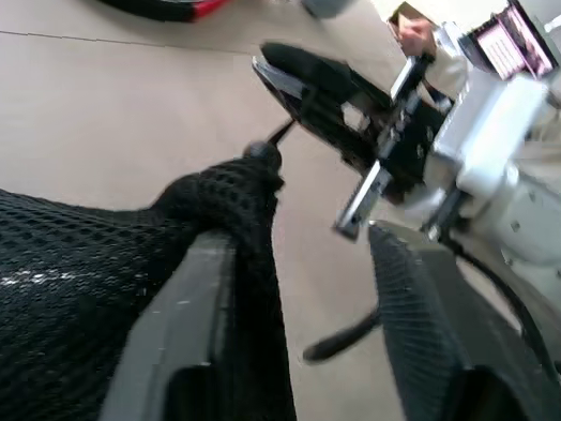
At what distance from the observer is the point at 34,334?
105mm

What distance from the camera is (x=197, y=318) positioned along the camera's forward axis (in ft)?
0.221

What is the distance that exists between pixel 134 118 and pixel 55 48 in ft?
0.183

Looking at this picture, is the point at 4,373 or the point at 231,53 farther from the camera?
the point at 231,53

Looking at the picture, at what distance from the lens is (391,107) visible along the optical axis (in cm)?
22.1

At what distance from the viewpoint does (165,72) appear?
27.8cm

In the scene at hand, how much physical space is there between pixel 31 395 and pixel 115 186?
0.391 feet

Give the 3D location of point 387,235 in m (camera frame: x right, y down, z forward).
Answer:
(0.024, 0.006, 0.096)

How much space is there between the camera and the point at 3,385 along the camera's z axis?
0.335 ft

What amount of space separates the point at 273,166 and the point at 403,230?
38mm

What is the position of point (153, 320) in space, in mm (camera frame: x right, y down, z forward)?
(-20, 18, 67)

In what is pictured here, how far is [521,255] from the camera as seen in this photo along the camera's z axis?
236 millimetres

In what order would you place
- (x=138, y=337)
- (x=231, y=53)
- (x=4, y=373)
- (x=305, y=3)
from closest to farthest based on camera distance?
(x=138, y=337) → (x=4, y=373) → (x=231, y=53) → (x=305, y=3)

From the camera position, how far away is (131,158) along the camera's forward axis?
0.224 metres

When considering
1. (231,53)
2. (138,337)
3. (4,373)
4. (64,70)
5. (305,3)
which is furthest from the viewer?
(305,3)

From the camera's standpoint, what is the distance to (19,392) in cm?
10.6

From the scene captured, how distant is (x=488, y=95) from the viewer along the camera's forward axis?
0.603ft

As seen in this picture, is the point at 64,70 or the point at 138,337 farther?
the point at 64,70

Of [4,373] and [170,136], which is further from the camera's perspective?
[170,136]

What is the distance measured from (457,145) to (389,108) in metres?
0.046

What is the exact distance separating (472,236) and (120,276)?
201 millimetres

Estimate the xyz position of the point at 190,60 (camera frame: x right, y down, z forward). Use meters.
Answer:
(-0.065, -0.108, 0.301)

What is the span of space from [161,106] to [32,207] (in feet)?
0.472
